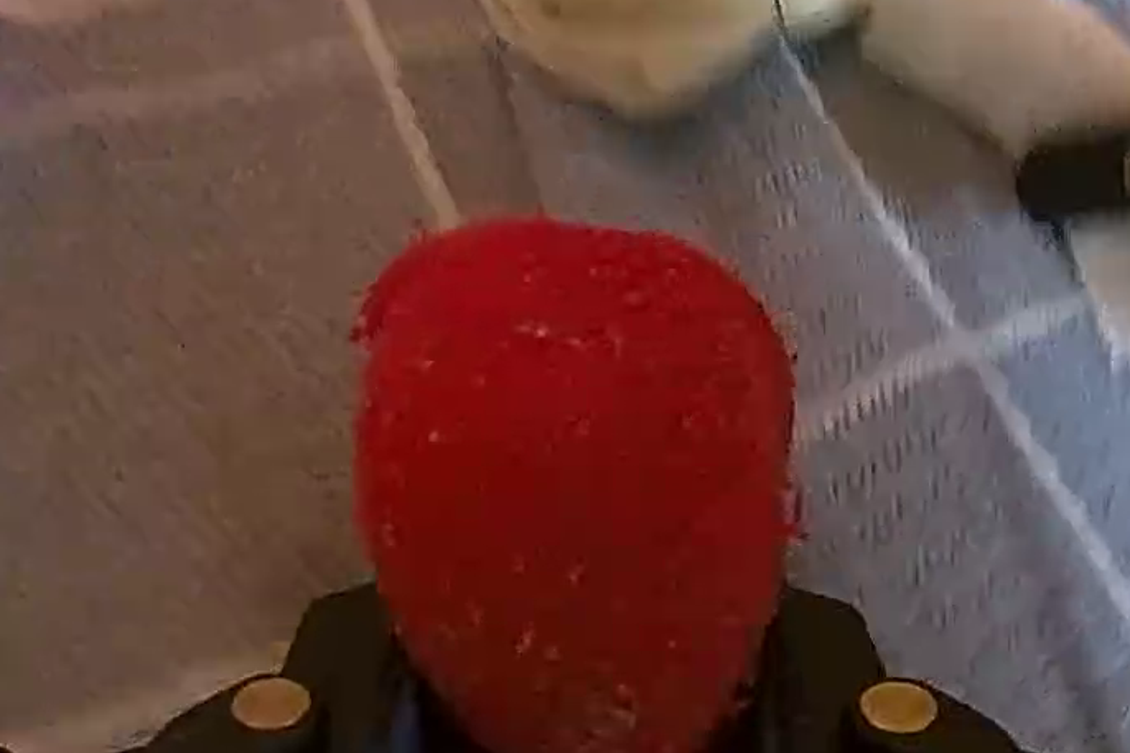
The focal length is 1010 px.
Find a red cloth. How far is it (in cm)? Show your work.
Position in the image: (572, 416)
Edges: (384, 594), (776, 594)
Span in pixels = 776 − 384 = 392 px
Physical span ≈ 3.2 cm
Distance = focal length × physical span ÷ span in pixels = 1010 × 3.2 ÷ 392 = 8.2 cm
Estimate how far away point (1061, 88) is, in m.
0.186
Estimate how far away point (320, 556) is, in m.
0.133
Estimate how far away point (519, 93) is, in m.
0.189
